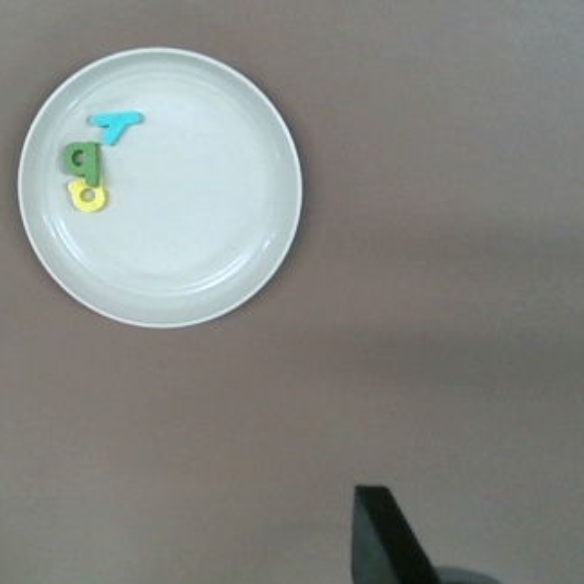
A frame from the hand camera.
1. Determine if the end effector, advanced 200 mm along its pointing direction, would still be short of the beige plate at column 196, row 207. (Y/N)
Y
2. My fingers vs the beige plate at column 196, row 207: how far apart, left to right?
right 12 mm
3. Before grasping, in my camera's picture, do I need to go up or down to point straight at the beige plate at column 196, row 207?
up
